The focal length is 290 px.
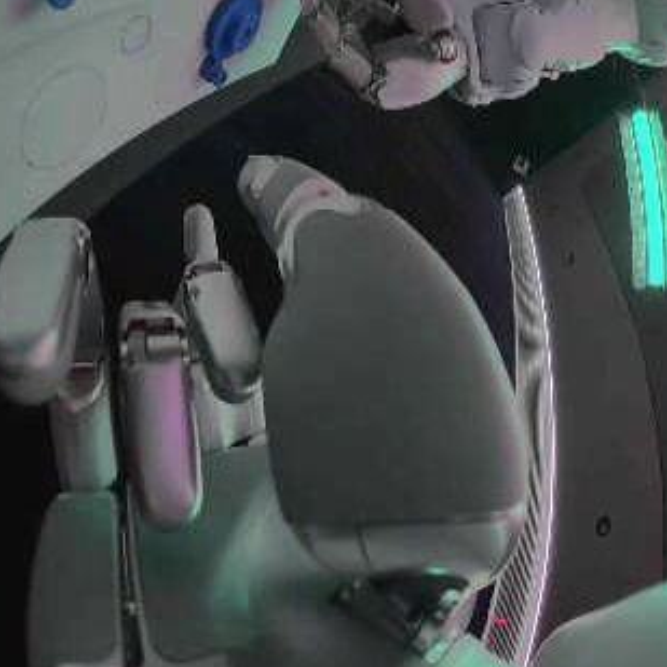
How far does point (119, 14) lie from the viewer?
3.30 inches

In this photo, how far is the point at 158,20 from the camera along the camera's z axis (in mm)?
112

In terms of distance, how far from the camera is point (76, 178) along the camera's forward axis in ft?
0.49

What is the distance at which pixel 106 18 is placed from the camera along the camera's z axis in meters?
0.08

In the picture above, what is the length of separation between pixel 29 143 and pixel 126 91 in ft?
0.25

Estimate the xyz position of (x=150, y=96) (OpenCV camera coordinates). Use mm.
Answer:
(-137, -144, 159)

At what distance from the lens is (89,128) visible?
0.12 meters

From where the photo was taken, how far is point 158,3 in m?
0.10

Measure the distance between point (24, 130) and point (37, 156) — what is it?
2.3 cm

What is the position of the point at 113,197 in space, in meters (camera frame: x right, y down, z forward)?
(-0.213, -0.101, 0.214)

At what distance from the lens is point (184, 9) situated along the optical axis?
0.12 metres

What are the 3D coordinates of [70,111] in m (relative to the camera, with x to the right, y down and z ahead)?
(-0.151, -0.100, 0.100)

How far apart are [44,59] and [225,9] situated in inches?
5.56

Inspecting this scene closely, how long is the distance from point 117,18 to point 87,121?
0.206ft

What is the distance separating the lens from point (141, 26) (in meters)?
0.10

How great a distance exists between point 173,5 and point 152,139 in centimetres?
14.7

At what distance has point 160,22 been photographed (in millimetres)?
114
